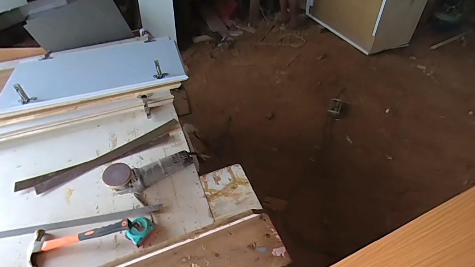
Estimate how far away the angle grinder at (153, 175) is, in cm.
79.4
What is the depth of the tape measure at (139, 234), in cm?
70.2
